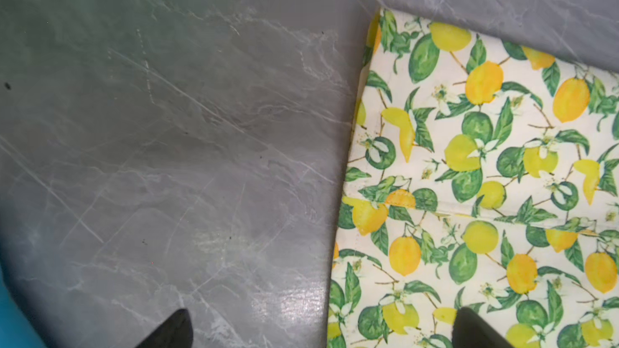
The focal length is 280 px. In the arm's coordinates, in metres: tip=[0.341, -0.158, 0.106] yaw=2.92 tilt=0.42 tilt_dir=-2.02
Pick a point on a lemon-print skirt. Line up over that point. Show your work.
Lemon-print skirt: at (539, 186)
Where the gripper would land: (312, 237)
Gap right in the picture ≈ 0.153 m
Gap up in the picture ≈ 0.031 m
Picture right, in the arm's axes = (cos(yaw), sin(yaw)) = (cos(2.92), sin(2.92)) = (-0.976, 0.220)
Picture up, in the arm's axes = (-sin(yaw), cos(yaw)) = (-0.220, -0.976)
Move = gap right * picture right + gap up * picture up = 0.153 * (-0.976, 0.220) + 0.031 * (-0.220, -0.976) = (-0.156, 0.003) m
New position = tip + move = (0.341, -0.158) + (-0.156, 0.003) = (0.185, -0.155) m
Distance to move = sqrt((-0.156)^2 + 0.003^2) = 0.156 m
Lined up before the move (within 0.02 m)? 0.156 >= 0.02, so no
